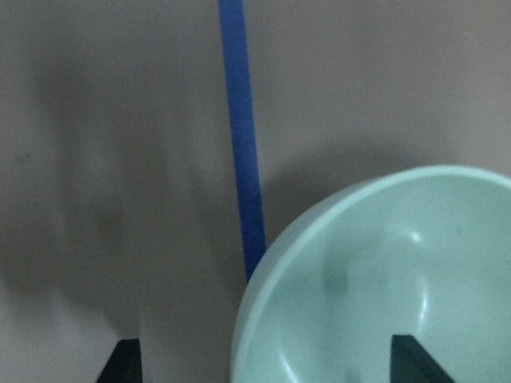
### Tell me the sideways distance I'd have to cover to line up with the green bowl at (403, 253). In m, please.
0.061 m to the right.

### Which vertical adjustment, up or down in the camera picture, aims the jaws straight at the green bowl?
Up.

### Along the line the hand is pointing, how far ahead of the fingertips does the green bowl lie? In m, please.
0.018 m.

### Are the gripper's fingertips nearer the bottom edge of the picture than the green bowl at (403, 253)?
Yes.

